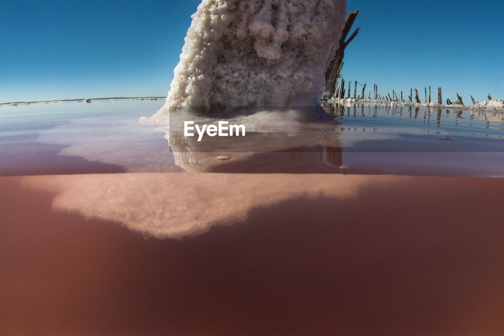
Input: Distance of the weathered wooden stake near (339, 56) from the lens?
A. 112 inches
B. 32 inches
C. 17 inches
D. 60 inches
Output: A
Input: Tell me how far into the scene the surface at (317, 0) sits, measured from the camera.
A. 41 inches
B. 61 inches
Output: A
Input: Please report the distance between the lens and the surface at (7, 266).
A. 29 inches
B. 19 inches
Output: B
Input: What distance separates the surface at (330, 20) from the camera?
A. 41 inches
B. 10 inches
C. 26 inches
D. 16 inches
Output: A
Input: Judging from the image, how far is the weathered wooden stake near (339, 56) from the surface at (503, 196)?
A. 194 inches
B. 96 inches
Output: B
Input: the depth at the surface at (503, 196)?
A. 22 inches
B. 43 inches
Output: A
